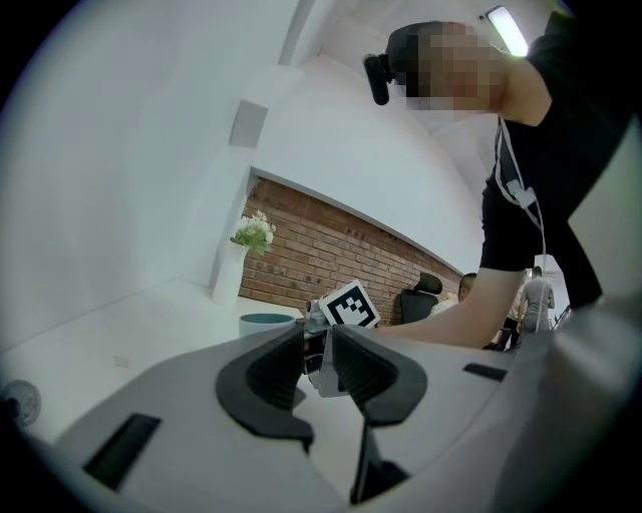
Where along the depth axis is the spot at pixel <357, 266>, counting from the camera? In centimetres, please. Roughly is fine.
112

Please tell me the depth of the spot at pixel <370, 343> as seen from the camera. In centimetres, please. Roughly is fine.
8

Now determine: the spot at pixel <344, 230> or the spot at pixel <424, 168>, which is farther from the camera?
spot at pixel <424, 168>

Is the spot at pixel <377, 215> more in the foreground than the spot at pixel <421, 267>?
yep

